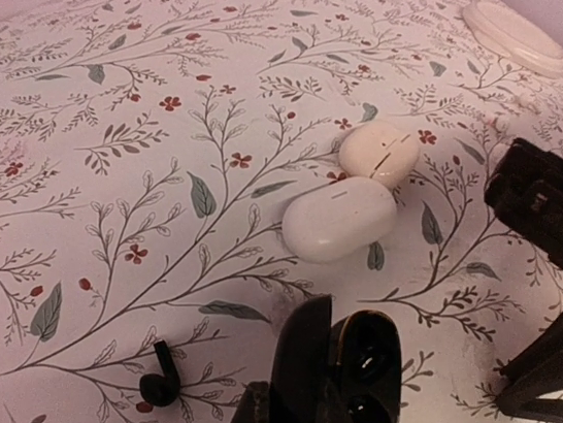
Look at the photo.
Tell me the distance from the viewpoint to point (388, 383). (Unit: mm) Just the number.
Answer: 100
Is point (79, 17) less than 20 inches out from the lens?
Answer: yes
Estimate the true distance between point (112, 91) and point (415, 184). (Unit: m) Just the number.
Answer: 0.241
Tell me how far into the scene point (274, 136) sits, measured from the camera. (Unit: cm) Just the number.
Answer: 23.6
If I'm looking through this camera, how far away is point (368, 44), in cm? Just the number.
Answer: 32.7
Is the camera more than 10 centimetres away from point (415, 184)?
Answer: yes
